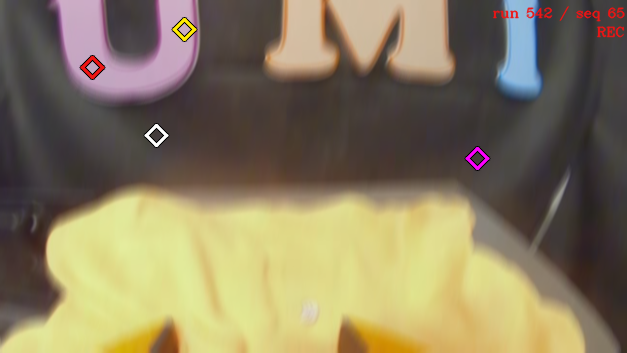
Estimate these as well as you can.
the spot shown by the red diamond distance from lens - 430 mm
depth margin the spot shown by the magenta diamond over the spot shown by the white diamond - 130 mm
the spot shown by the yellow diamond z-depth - 425 mm
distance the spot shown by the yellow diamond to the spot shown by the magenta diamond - 630 mm
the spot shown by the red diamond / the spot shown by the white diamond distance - 193 mm
